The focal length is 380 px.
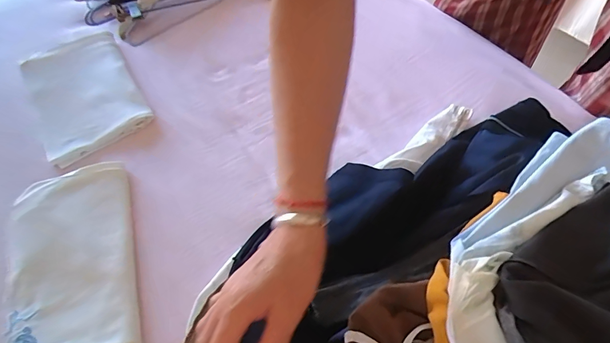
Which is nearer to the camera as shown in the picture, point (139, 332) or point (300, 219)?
point (300, 219)

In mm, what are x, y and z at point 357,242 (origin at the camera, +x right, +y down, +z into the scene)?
(54, 73, 387)

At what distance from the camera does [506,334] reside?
0.271 metres

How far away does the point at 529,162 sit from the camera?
412mm

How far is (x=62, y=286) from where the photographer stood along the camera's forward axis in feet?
1.372

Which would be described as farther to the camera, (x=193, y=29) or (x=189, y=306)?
(x=193, y=29)

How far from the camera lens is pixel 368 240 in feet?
1.285

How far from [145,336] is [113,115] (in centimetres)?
32.1

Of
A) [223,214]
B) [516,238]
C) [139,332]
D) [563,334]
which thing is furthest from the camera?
[223,214]

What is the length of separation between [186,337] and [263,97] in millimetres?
354

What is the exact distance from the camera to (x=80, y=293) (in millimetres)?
414

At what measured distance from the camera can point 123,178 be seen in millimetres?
496

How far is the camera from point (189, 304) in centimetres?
40.7

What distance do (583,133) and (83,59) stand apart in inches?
28.52

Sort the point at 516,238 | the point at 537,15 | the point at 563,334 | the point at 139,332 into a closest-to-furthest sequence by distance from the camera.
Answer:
1. the point at 563,334
2. the point at 516,238
3. the point at 139,332
4. the point at 537,15

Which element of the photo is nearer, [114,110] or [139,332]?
[139,332]

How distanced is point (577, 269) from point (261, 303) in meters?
0.289

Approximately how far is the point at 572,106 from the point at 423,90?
0.649 ft

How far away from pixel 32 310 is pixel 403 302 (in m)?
0.395

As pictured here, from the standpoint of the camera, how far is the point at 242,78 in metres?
0.622

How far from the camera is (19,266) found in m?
0.431

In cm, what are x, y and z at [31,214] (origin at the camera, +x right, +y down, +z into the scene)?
(-33.0, 5.2, 45.3)

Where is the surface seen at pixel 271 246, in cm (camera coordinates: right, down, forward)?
(-2.7, 6.1, 30.4)
